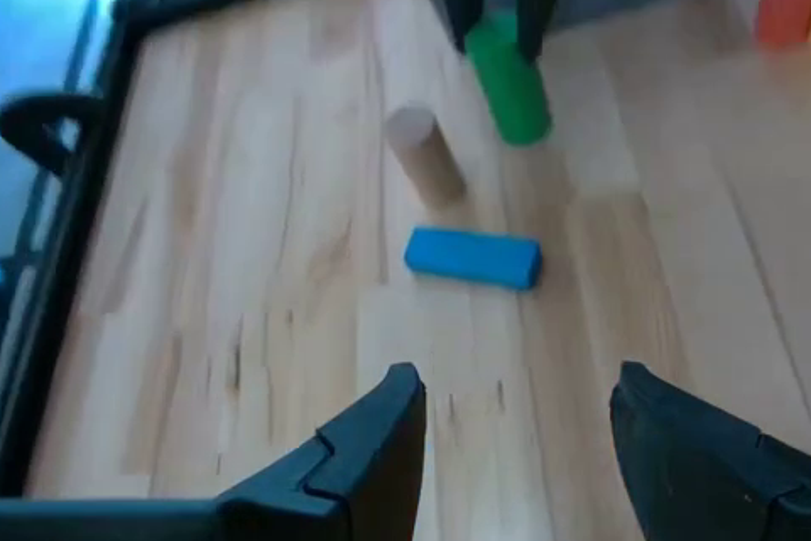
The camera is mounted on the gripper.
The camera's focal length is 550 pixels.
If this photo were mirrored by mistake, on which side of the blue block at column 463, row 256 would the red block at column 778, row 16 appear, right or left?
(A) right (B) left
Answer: (B) left
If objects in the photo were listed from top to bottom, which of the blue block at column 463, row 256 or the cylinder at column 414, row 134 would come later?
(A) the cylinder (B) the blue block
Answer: (B) the blue block
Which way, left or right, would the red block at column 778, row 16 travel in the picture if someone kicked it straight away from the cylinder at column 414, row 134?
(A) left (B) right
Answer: (B) right
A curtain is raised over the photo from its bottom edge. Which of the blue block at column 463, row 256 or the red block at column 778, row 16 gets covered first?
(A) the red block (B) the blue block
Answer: (B) the blue block
